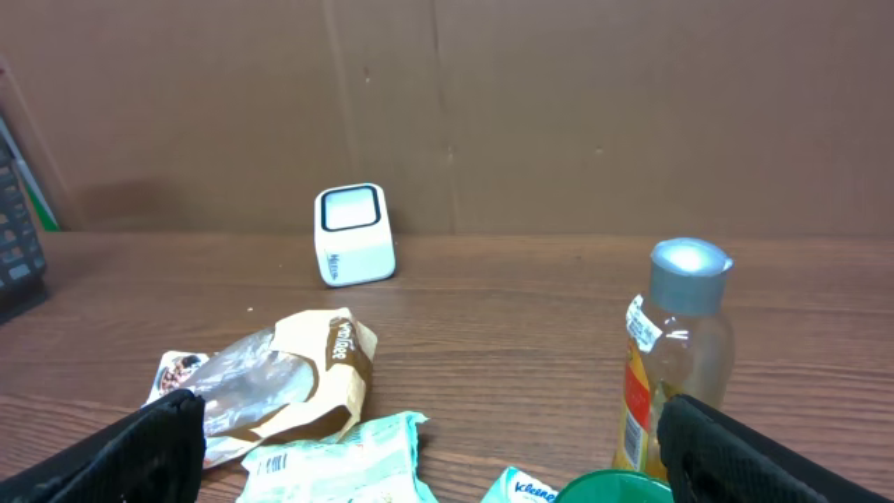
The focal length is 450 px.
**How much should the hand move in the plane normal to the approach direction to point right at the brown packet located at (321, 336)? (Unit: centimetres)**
left 9.9 cm, down 14.4 cm

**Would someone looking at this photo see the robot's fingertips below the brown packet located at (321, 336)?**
yes

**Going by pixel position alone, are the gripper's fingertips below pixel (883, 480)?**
no

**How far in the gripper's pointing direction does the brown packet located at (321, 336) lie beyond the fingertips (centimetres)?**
around 23.2 cm

